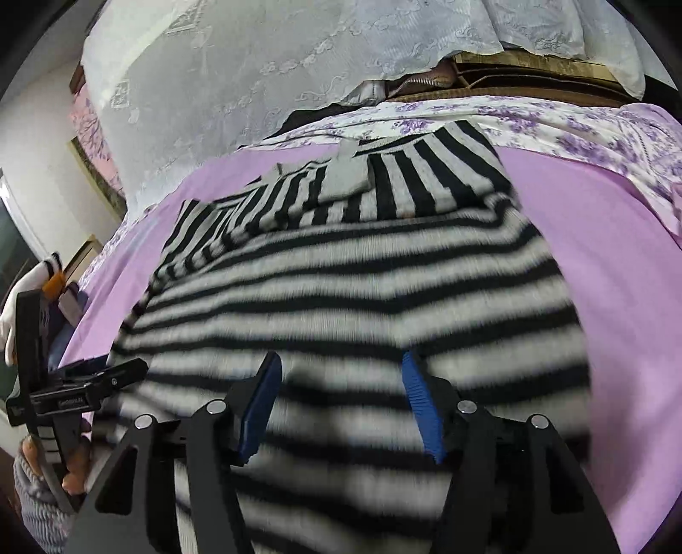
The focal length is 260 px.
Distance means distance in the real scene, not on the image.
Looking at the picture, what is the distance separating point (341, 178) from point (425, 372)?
0.206 meters

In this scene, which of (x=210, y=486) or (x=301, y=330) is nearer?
(x=210, y=486)

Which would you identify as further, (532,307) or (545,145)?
(545,145)

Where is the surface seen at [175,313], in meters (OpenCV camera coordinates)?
(-0.153, 0.022, 0.203)

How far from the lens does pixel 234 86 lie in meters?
0.536

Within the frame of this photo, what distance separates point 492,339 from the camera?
0.099 meters

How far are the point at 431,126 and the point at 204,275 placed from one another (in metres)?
0.330

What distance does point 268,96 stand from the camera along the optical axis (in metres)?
0.557

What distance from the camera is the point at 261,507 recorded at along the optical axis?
0.079 m

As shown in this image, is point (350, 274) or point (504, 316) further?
point (350, 274)

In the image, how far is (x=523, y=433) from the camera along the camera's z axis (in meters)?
0.057

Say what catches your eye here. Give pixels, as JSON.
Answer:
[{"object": "white lace cover", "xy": [277, 77]}, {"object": "floral purple cloth", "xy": [576, 128]}]

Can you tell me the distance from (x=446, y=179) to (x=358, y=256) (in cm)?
10.3

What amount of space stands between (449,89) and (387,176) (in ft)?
1.411

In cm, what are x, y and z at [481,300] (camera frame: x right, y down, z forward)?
(6.6, 0.6, 11.3)

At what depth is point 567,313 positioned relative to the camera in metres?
0.083

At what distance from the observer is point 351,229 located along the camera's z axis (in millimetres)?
184

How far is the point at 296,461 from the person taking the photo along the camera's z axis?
92 millimetres
